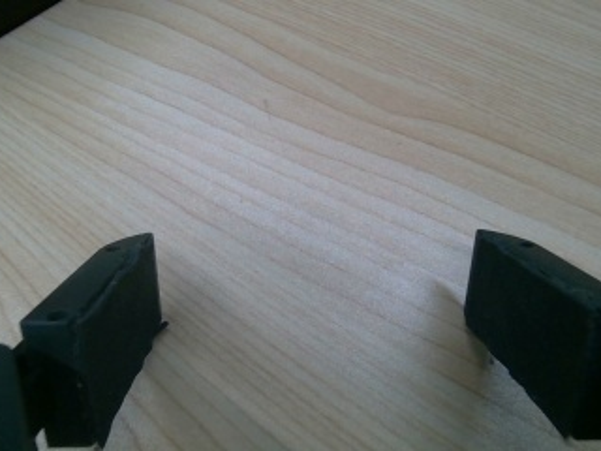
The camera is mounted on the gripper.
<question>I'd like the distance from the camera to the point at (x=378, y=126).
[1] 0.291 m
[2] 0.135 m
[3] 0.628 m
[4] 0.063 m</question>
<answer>[2] 0.135 m</answer>
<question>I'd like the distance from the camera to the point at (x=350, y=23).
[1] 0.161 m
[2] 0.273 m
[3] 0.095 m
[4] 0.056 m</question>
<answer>[1] 0.161 m</answer>
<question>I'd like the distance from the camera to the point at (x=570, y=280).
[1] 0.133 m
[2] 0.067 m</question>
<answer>[2] 0.067 m</answer>
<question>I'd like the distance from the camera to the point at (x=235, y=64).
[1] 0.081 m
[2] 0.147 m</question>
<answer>[2] 0.147 m</answer>
